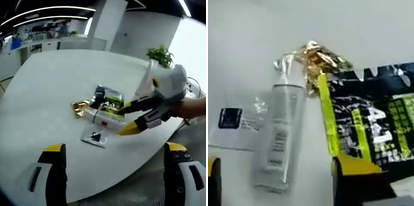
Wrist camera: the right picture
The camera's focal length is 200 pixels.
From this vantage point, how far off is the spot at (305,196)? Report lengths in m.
0.134
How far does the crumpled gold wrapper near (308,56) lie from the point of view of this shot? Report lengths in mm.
220
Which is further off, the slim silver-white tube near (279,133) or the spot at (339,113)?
spot at (339,113)
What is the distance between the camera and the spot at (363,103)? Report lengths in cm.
17.7
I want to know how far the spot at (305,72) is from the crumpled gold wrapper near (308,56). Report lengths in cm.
2.6
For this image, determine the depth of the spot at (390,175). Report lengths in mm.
137
